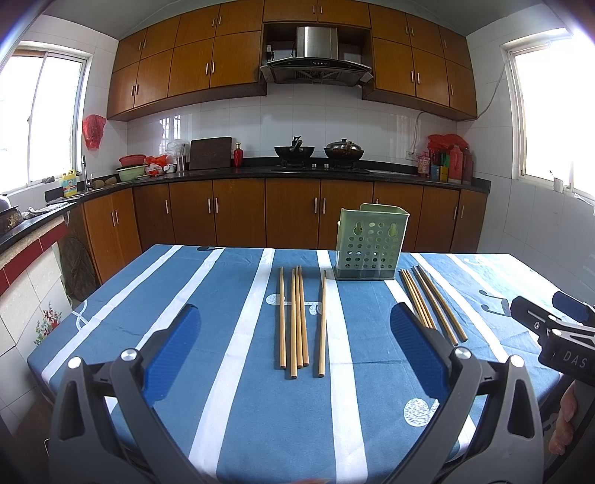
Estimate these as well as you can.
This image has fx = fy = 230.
The desk seen at <208, 372> to pixel <466, 304>, how far? I need it in centimeters. Answer: 44 cm.
Need depth of the desk seen at <208, 372> from the camera. I need it in centimeters. Answer: 22 cm.
Tell me the distance from the viewpoint to pixel <283, 238>. I need it in centimeters. Answer: 160 cm.
